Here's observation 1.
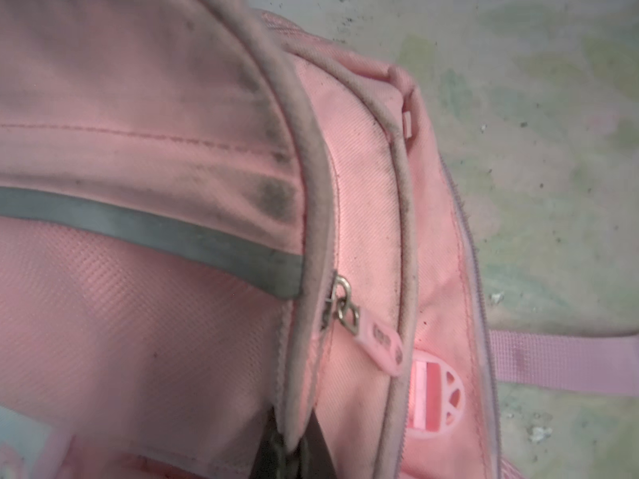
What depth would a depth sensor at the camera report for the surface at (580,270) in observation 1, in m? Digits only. 0.170
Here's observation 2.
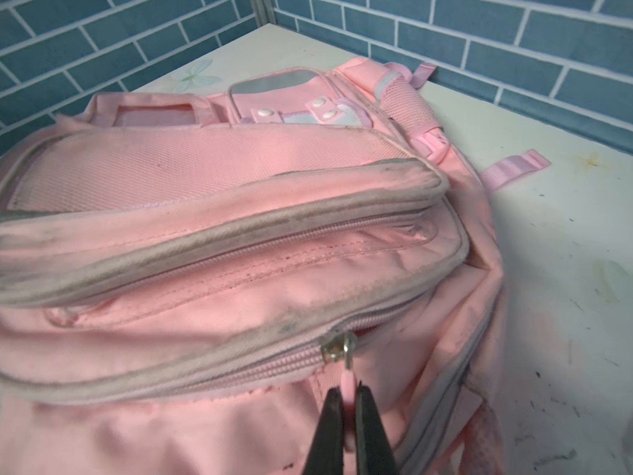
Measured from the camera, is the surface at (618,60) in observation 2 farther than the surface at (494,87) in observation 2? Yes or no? no
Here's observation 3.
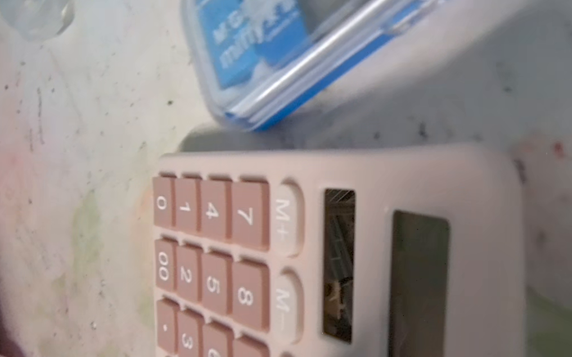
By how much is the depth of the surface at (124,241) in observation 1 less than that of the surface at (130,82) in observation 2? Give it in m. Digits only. 0.513
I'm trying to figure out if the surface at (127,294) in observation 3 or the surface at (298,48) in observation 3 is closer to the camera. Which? surface at (298,48) in observation 3
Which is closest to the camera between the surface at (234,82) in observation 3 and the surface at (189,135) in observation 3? surface at (234,82) in observation 3
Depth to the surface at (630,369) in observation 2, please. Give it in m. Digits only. 0.159
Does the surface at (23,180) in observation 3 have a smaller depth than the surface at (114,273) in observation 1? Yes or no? no
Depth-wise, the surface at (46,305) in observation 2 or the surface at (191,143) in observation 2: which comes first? surface at (46,305) in observation 2
